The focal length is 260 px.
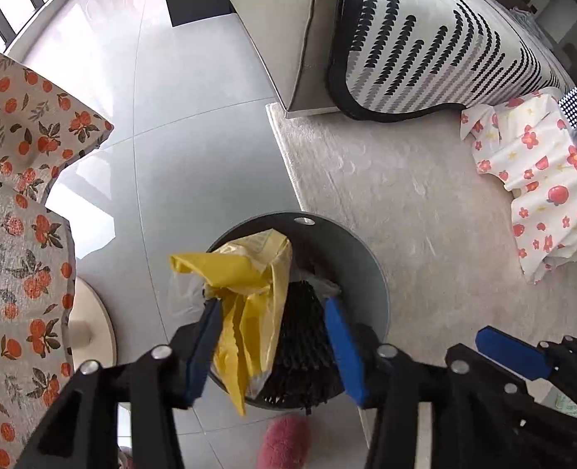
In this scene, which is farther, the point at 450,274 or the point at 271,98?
the point at 271,98

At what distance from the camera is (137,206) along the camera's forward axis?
21.11 inches

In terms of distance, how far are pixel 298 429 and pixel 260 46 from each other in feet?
3.112

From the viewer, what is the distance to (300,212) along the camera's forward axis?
0.287 metres

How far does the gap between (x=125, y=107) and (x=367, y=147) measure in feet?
2.402

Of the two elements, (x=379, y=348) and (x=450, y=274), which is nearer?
(x=379, y=348)

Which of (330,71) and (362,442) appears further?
(362,442)

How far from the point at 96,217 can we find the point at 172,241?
0.788 feet

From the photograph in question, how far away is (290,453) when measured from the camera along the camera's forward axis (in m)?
0.387

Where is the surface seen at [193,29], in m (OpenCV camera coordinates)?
(-0.361, -0.824, 0.721)

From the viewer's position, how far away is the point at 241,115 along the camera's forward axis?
62.4cm

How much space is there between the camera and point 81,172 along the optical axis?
0.538 m

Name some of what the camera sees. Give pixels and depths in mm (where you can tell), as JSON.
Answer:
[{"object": "dark round bin", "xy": [376, 269], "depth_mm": 275}, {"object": "crumpled yellow plastic bag", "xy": [246, 278]}, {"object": "striped throw", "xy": [418, 45], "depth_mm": 344}, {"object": "floral cloth", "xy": [542, 169]}, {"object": "pale rug", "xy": [418, 220], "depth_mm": 600}]

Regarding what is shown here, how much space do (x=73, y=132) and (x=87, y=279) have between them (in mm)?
377

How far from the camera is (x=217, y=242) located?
255 mm

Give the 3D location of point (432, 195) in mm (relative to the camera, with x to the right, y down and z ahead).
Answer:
(398, -108, 623)

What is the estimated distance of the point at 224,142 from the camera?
0.598m

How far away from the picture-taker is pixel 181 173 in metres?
0.567
